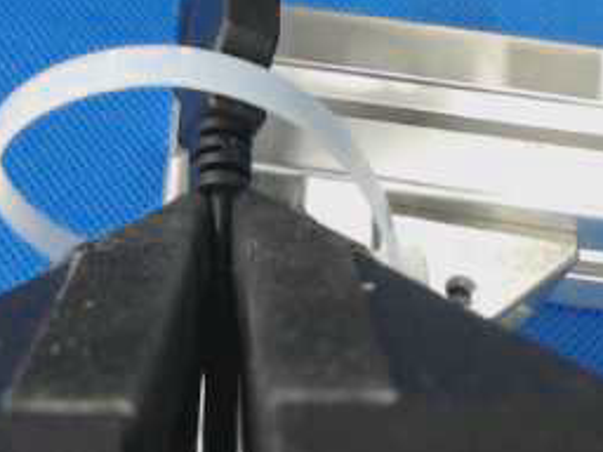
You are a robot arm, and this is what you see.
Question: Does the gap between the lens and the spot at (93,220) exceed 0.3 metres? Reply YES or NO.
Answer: NO

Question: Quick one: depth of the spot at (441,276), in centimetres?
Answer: 20.6 centimetres

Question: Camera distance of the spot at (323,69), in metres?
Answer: 0.214 metres

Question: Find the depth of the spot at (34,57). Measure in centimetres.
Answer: 24.4 centimetres

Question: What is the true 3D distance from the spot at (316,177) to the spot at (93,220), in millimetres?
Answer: 43 millimetres

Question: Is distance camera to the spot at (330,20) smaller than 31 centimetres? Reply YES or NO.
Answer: YES

